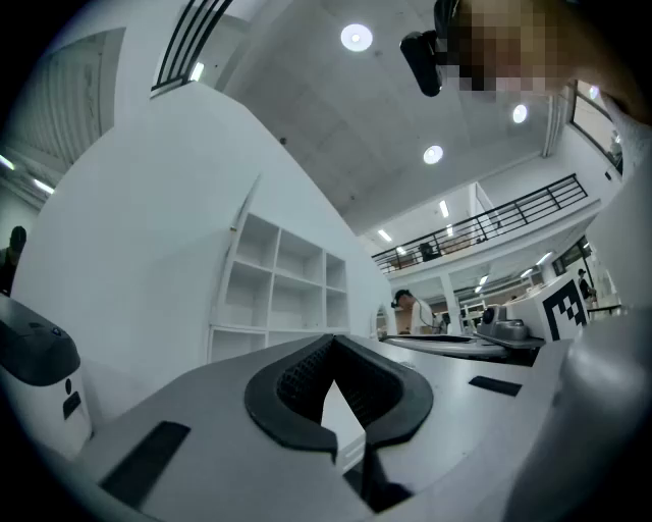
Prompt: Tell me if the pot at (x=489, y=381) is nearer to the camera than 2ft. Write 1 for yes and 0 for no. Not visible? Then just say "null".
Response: null

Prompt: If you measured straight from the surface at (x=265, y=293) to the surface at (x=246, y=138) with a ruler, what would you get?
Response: around 5.6ft

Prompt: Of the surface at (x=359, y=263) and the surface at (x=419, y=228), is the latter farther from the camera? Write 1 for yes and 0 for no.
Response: 1

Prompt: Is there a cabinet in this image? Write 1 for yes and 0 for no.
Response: 1

